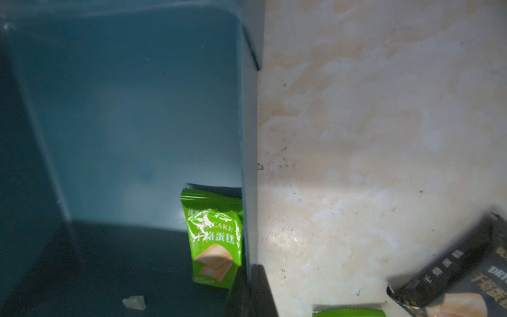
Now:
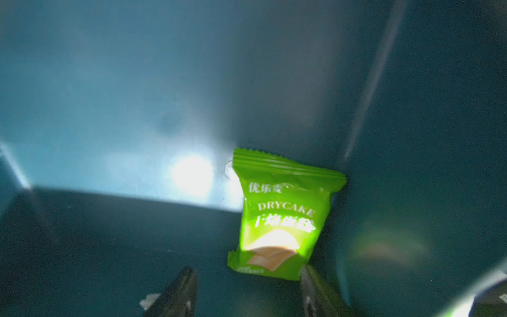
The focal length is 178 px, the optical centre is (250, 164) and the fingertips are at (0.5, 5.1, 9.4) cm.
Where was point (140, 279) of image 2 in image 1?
[129, 289]
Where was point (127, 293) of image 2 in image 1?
[118, 296]
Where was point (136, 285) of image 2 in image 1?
[125, 292]
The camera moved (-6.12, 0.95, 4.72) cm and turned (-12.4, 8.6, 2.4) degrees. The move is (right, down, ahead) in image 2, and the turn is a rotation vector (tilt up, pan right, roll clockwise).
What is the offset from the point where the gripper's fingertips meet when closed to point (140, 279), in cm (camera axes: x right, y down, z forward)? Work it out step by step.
Same point in image 1: (129, 289)
Lens distortion: small, but non-square pixels can throw off triangulation
Depth ≈ 11.9 cm
Right of the camera ≈ -7.4 cm
Down from the camera ≈ 7.2 cm
Offset = (right, down, depth) − fingertips = (-7.4, 7.2, 11.9) − (0.5, 5.1, 9.4) = (-7.9, 2.1, 2.5) cm
Between the fingers? no
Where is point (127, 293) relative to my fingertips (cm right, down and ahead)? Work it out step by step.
Same point in image 1: (118, 296)
Lens distortion: small, but non-square pixels can throw off triangulation
Depth ≈ 11.1 cm
Right of the camera ≈ -7.7 cm
Down from the camera ≈ 7.6 cm
Offset = (right, down, depth) − fingertips = (-7.7, 7.6, 11.1) − (0.5, 5.1, 9.4) = (-8.2, 2.5, 1.7) cm
Between the fingers? no
